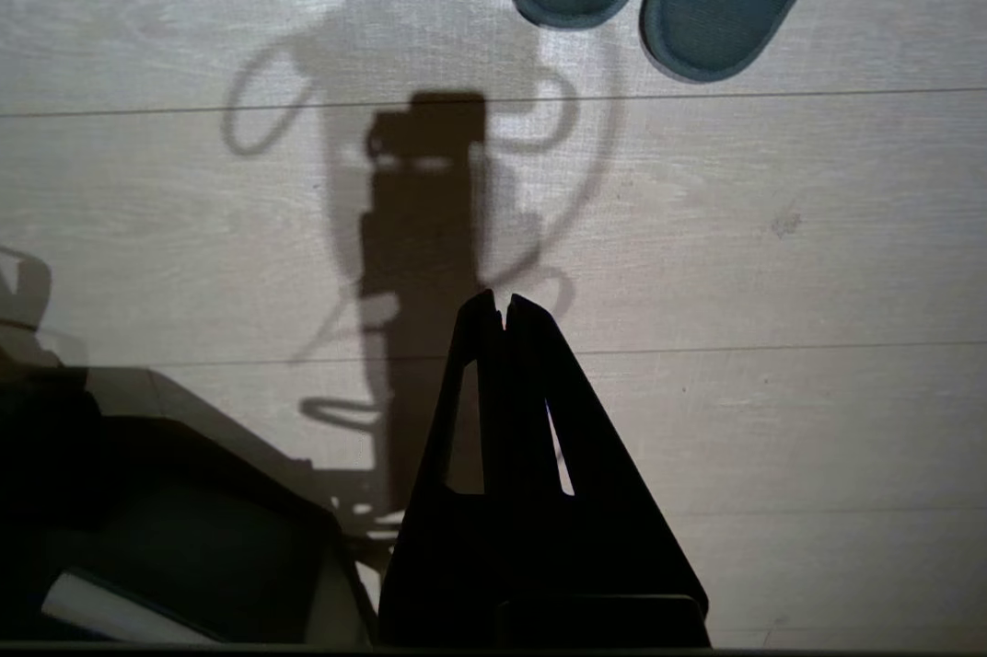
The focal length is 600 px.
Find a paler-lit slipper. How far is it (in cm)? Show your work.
Location: (705, 35)
Edge pixels: (644, 40), (768, 40)
Size in pixels = 768 - 644 = 124 px
Real size ≈ 7.2 cm
Depth = focal length · real size / size in pixels = 600 · 7.2 / 124 = 34.8 cm
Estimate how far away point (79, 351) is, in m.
0.47
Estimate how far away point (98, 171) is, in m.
0.39
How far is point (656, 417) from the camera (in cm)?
51.7
